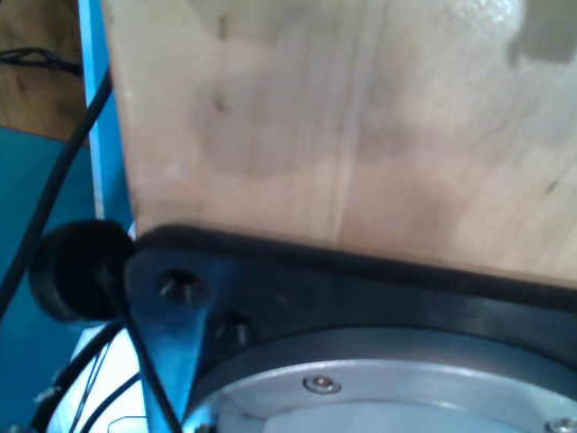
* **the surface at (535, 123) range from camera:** 0.11 meters
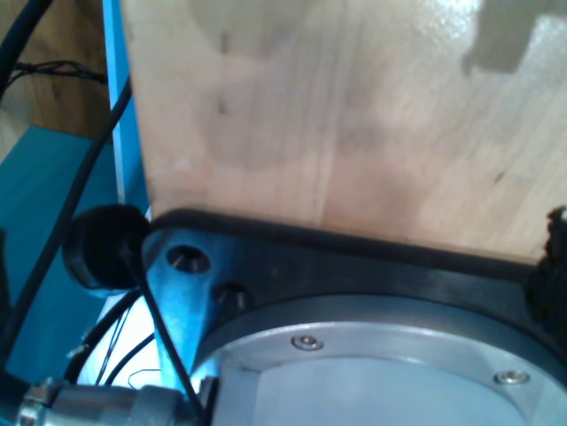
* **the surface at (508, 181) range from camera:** 0.12 meters
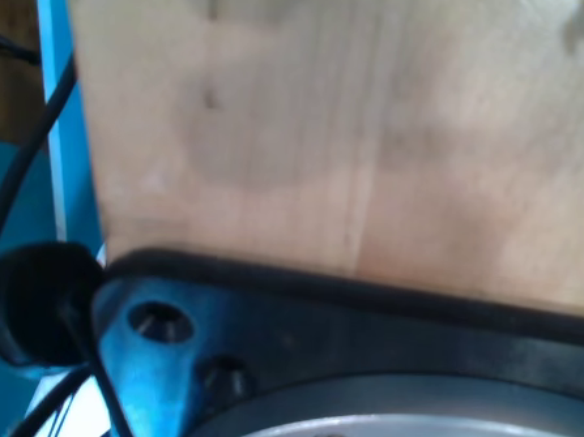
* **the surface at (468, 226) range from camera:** 0.13 meters
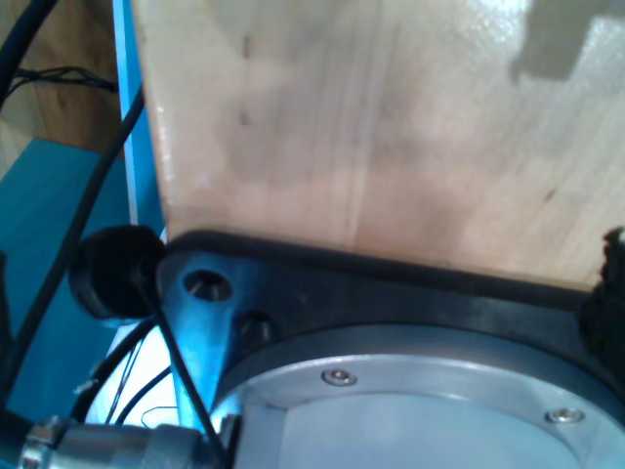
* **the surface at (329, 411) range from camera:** 0.14 meters
